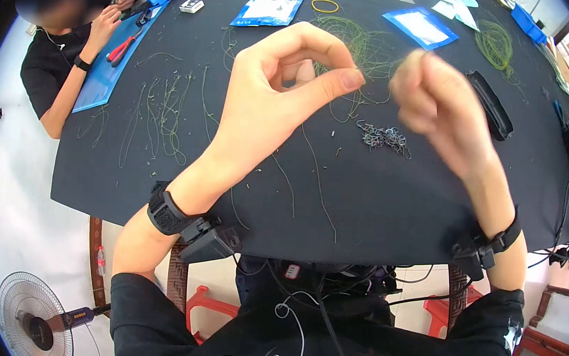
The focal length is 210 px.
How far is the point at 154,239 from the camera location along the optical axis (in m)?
0.177

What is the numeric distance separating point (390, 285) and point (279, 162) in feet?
1.491

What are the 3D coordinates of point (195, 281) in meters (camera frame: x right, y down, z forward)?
(-0.494, 0.554, 0.992)

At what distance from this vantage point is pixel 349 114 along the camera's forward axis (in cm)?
23.5

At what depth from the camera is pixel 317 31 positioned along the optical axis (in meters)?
0.108

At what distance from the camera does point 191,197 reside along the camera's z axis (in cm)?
15.4

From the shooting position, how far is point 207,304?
0.843m

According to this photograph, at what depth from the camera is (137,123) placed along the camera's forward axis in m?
0.277

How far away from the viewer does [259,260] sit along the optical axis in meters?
0.427

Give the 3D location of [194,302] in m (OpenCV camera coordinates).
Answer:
(-0.442, 0.587, 0.836)

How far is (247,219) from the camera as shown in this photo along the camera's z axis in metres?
0.227

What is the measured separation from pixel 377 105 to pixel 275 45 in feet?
0.553

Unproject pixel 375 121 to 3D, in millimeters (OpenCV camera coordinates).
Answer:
(106, -67, 228)

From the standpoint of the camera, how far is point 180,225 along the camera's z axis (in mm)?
167

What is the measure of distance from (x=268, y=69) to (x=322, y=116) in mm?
124

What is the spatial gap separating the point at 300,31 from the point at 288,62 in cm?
3.1
